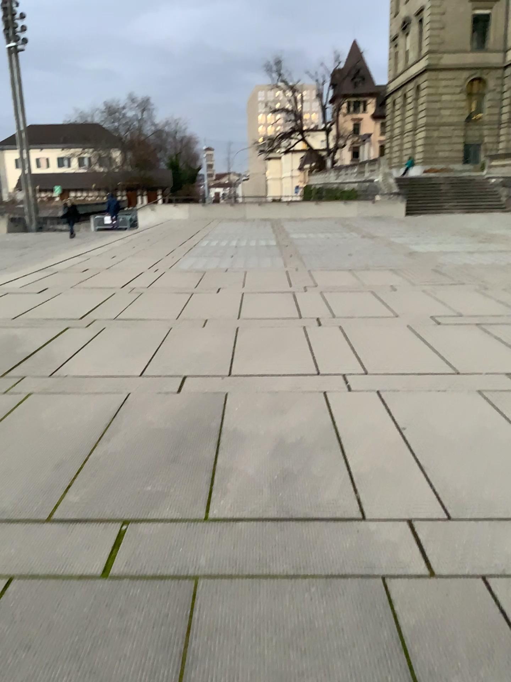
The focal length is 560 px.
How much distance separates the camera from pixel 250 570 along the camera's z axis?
7.54ft

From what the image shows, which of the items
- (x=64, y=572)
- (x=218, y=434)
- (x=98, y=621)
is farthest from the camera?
(x=218, y=434)

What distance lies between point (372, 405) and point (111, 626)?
8.21ft

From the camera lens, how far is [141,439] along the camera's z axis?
349 centimetres

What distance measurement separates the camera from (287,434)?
11.7 feet

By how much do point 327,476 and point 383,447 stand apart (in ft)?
1.66

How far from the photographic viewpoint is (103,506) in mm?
2764

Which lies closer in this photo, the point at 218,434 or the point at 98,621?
the point at 98,621

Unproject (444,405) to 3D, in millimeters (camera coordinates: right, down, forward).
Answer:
(1352, 508, 4016)

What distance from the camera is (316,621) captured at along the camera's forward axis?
2.03 m

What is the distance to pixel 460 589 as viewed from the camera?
2178 mm

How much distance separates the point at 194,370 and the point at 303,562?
2585 mm

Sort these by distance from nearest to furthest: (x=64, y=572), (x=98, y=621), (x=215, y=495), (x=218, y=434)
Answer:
1. (x=98, y=621)
2. (x=64, y=572)
3. (x=215, y=495)
4. (x=218, y=434)

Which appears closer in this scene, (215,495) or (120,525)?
(120,525)

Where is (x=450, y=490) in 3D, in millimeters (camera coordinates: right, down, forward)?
(996, 798, 2879)

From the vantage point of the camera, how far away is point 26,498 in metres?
2.84

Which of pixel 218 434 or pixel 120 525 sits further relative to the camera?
pixel 218 434

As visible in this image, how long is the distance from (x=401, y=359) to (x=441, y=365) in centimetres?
34

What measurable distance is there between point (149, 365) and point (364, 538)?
282cm

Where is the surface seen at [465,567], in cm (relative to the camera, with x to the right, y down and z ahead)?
(86, 95, 230)

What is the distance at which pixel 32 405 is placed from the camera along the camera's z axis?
404 cm

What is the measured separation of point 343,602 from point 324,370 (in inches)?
109

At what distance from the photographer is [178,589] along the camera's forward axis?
219 centimetres
